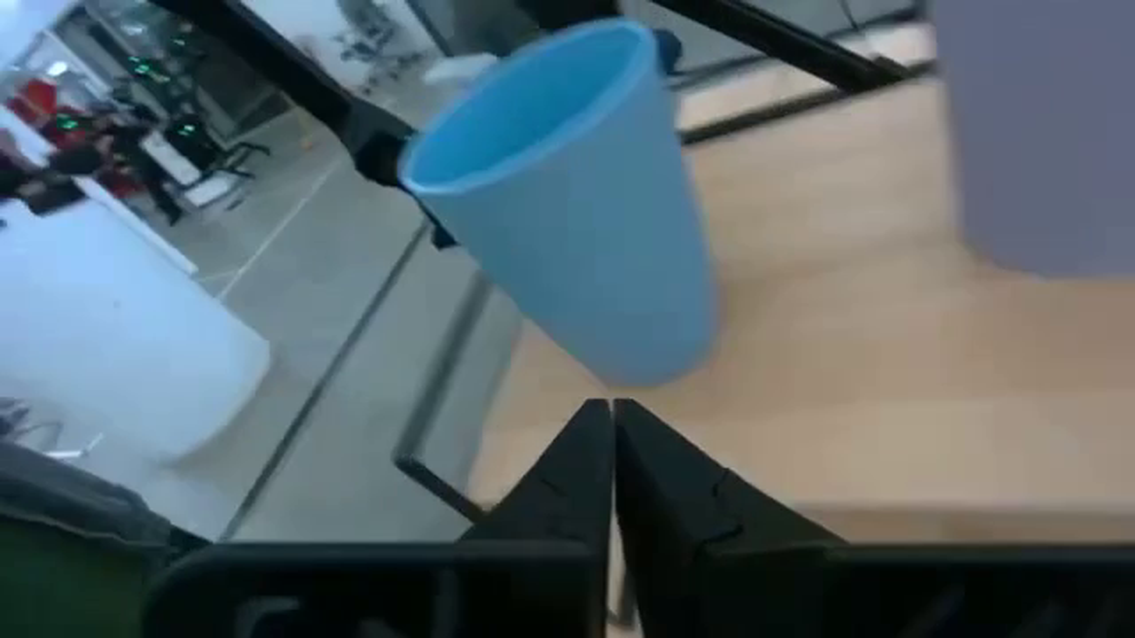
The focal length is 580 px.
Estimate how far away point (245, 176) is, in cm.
498.0
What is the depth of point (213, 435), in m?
2.369
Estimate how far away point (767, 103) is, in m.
0.555
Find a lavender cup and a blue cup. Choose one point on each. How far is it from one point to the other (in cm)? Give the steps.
Lavender cup: at (1040, 132), depth ≈ 13.0 cm
Blue cup: at (571, 195), depth ≈ 14.8 cm
Offset across the image ≈ 10.7 cm
Depth offset = 14.8 - 13.0 = 1.8 cm
Straight-line distance = √(offset across the image² + depth offset²) = √(10.7² + 1.8²) = 10.9 cm
